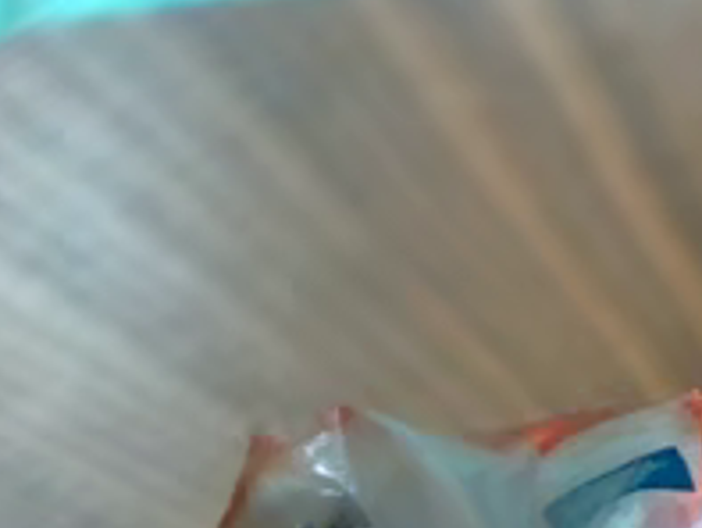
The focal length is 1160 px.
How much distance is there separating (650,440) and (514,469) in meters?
0.01

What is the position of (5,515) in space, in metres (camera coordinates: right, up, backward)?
(-0.061, -0.045, -0.223)

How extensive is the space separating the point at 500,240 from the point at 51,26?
0.12m

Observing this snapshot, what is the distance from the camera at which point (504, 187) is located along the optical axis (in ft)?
0.81

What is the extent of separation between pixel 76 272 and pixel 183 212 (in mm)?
20

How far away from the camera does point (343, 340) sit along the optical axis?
9.71 inches

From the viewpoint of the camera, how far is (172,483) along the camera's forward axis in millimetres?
243

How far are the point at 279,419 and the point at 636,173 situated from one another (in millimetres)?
101

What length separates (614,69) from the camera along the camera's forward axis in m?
0.25

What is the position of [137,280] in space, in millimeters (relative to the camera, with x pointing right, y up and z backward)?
(-36, -2, -209)

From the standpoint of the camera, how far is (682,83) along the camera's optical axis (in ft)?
0.86

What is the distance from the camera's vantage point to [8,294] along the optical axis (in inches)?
7.73

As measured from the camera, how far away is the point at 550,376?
299 millimetres

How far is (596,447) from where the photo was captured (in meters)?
0.09

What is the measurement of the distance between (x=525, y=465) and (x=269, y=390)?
6.13 inches

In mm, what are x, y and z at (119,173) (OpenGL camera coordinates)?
(-37, 15, -194)

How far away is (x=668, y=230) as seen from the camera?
293mm
